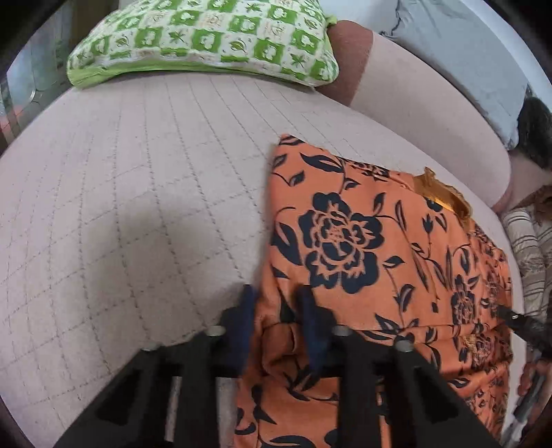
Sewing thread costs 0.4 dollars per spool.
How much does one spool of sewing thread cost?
One spool costs 0.4 dollars.
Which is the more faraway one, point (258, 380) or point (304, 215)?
point (304, 215)
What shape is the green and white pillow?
It is roughly rectangular with rounded, puffy sides.
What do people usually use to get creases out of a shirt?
An iron or a steamer
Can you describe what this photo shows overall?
A piece of orange fabric with a dark floral pattern lies on a pale quilted surface, with dark gripper fingers in front of it. A green and white patterned pillow and several plain cushions are behind it. Part of another dark device shows at the right edge.
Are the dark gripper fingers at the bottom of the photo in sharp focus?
No, they are blurry
